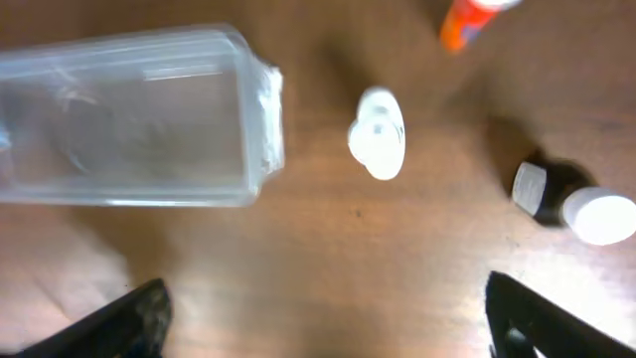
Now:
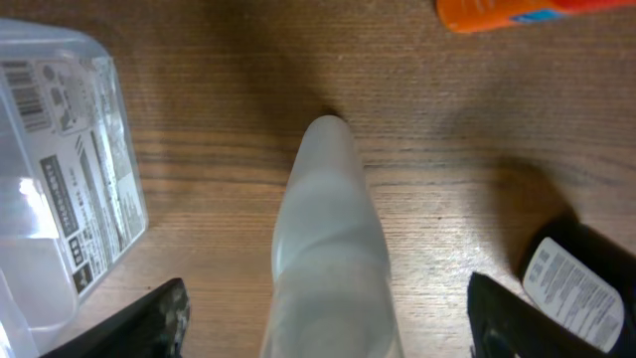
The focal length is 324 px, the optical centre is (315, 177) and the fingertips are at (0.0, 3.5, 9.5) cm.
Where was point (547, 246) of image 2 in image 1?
[520, 166]
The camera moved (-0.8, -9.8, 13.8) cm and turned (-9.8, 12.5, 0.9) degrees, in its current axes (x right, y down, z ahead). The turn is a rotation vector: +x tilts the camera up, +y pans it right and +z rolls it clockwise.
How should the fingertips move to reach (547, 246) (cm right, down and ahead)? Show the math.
In image 1: (520, 166)
Lens distortion: small
Without the rotation = (520, 166) rotated by (9.8, -12.5, -0.9) degrees = (434, 111)
Parallax in y = 111 - 246 = -135 px
Pixels from centre = 111 - 177 = -66 px
Depth = (focal length * move down - pixels from centre * move ahead) / parallax = (324 * (-9.8) - (-66) * 13.8) / (-135) = (-3175.2 - (-910.8)) / (-135) = -2264.4 / (-135) = 16.8 cm
Right of the camera ≈ 12.2 cm
Down from the camera ≈ 3.6 cm
From the fingertips = (right, down, depth) - fingertips = (12.2, 3.6, 16.8) - (0.0, 3.5, 9.5) = (12.2, 0.1, 7.3) cm
Is that point where the fingertips would close? no
